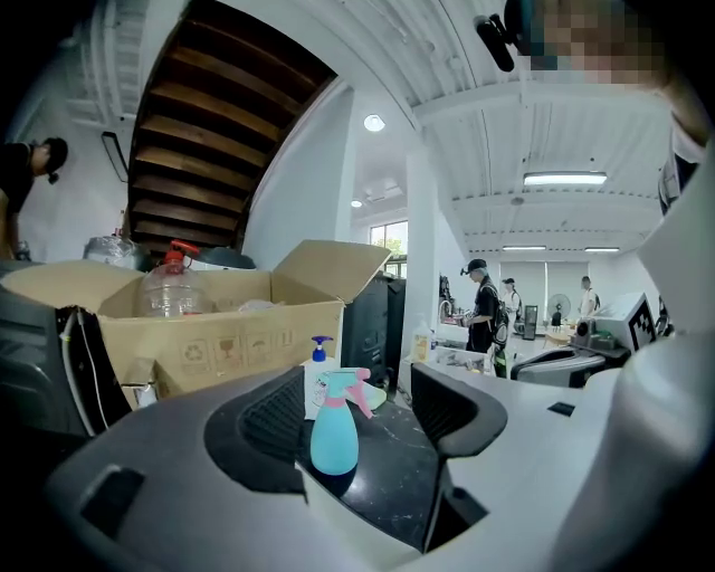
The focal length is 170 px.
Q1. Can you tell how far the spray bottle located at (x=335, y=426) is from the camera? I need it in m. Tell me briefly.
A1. I'd say 0.210 metres.

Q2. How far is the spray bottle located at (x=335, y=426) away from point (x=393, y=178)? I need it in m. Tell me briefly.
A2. roughly 3.027 metres

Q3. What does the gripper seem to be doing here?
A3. It seems to be reaching for or lining up with an item on a dark tabletop.

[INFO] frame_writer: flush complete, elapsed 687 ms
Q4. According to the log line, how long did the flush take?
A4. The flush took 687 ms.

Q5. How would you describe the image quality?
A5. Wide fisheye distortion with dark corners

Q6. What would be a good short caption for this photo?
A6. Gripper view of a busy indoor workspace

